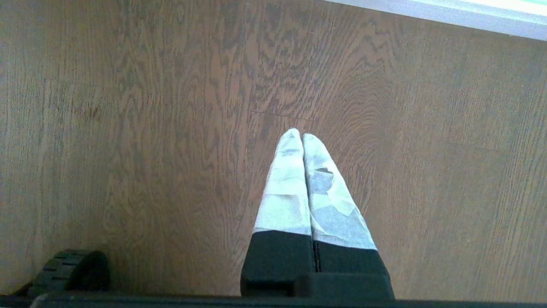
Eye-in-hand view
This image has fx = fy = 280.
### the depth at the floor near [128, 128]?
roughly 0.526 m

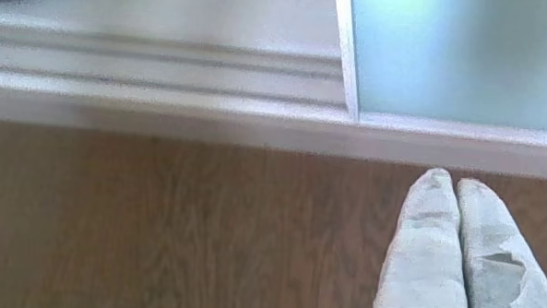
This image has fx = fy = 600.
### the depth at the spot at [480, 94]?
roughly 0.623 m

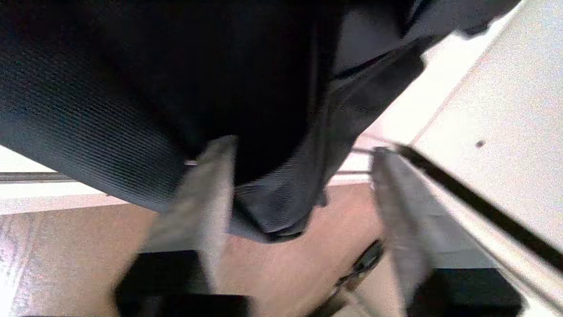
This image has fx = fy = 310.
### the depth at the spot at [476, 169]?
roughly 0.547 m

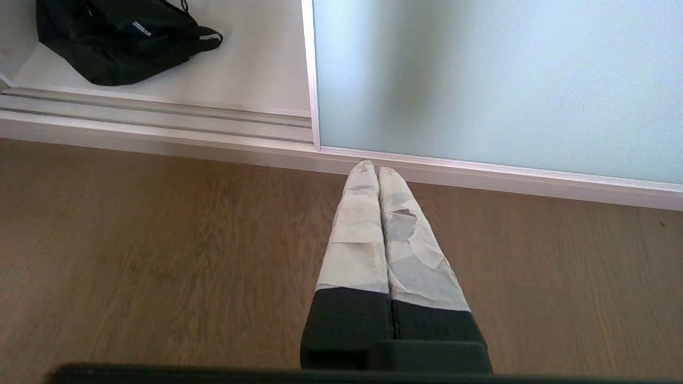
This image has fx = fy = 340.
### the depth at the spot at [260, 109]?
roughly 0.788 m

